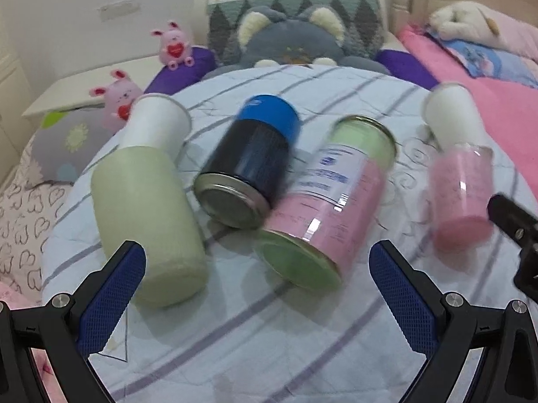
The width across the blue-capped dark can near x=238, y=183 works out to 6 centimetres.
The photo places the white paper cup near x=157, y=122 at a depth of 24 centimetres.
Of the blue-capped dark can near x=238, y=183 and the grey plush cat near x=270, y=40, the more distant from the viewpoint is the grey plush cat.
